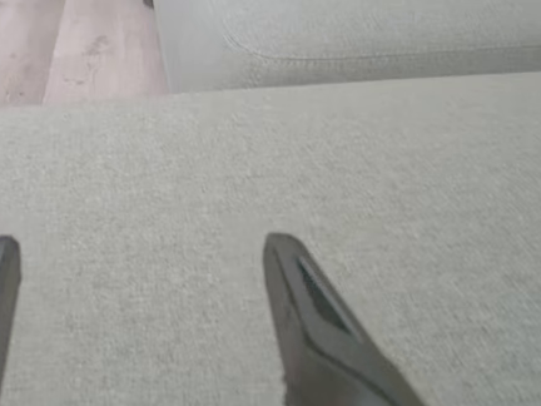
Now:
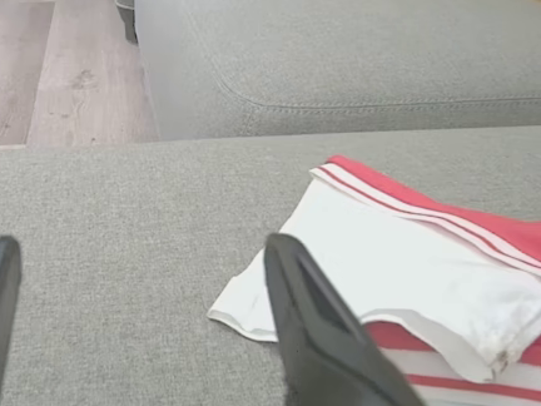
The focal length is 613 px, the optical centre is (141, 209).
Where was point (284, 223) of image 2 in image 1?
[275, 170]
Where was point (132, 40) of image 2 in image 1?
[148, 4]
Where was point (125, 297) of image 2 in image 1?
[102, 247]
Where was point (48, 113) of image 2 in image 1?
[63, 80]
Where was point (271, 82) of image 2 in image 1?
[279, 33]
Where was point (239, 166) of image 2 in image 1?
[235, 115]
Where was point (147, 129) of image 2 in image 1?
[163, 94]
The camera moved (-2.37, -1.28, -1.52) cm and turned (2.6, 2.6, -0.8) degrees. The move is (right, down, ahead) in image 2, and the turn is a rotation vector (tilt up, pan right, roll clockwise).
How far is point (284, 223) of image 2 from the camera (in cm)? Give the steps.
Match in image 1: (275, 170)
Lens distortion: small
With the camera's turn undone = (275, 170) rotated by (-2.6, -2.6, 0.8) degrees = (246, 200)
Shift in x = 246 - 284 = -38 px
Pixels from centre = 246 - 141 = 105 px
Depth = (focal length * move right - pixels from centre * move ahead) / shift = (613 * (-2.37) - 105 * (-1.52)) / (-38) = (-1452.81 - (-159.6)) / (-38) = -1293.21 / (-38) = 34.0 cm
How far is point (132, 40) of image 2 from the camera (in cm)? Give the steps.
Match in image 1: (148, 4)
Lens distortion: small
With the camera's turn undone = (148, 4) rotated by (-2.6, -2.6, 0.8) degrees = (123, 34)
Shift in x = 123 - 132 = -9 px, too small to triangulate
Estimated depth ~ 187.8 cm
